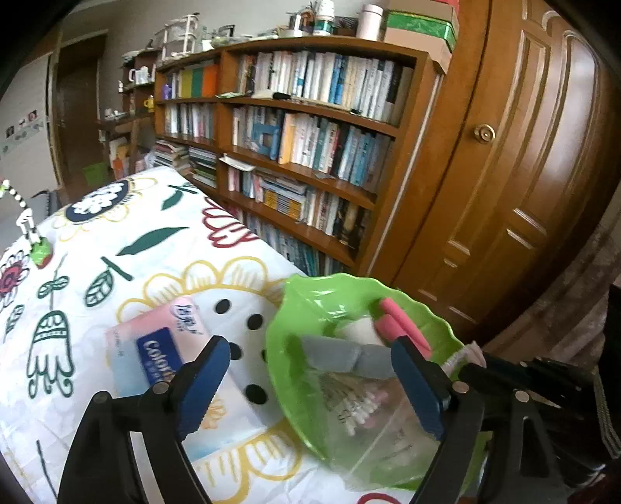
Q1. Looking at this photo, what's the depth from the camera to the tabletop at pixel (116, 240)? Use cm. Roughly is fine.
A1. 26 centimetres.

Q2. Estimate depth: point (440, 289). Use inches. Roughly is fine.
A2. 38 inches.

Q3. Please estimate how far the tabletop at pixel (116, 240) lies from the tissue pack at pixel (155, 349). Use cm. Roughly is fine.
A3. 24 centimetres.

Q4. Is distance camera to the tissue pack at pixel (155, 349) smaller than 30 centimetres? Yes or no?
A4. Yes.

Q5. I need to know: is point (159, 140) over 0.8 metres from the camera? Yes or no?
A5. Yes.

